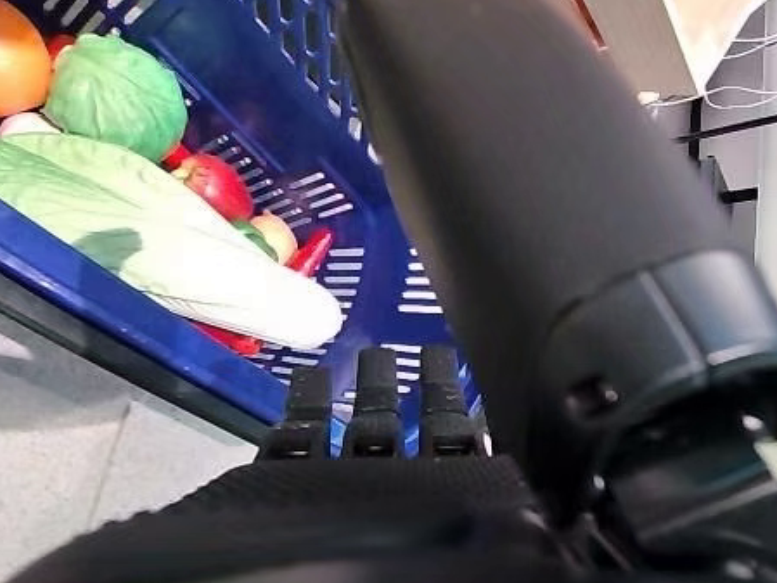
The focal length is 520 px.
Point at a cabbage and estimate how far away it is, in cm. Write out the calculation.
Position in the image: (111, 96)
Opposite edges: (105, 140), (136, 47)
Size in the image = sqrt((136 - 105)**2 + (140 - 47)**2) = 98 px
Real size ~ 7.5 cm
Distance = focal length * real size / size in the image = 520 * 7.5 / 98 = 39.8 cm
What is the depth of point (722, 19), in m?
0.388
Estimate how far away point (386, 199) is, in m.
0.517
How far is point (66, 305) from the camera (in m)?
0.210
